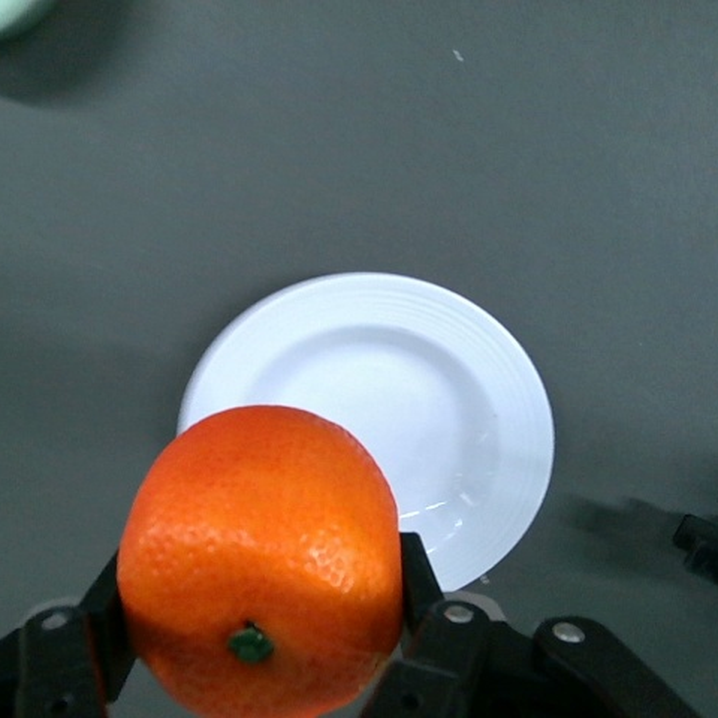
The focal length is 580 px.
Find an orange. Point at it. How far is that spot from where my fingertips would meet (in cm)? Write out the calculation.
Where the fingertips would meet: at (274, 584), depth: about 16.4 cm
Orange: at (258, 560), depth: about 11.4 cm
Ahead = object depth - fingertip depth = 11.4 - 16.4 = -5.0 cm
Right of the fingertips: about 0.0 cm
Down from the fingertips: about -2.4 cm
Total distance = sqrt(ahead^2 + right^2 + down^2) = sqrt((-5.0)^2 + 0.0^2 + (-2.4)^2) = 5.5 cm
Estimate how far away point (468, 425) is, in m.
0.356
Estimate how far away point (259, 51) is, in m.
0.316
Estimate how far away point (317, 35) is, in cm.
31.2
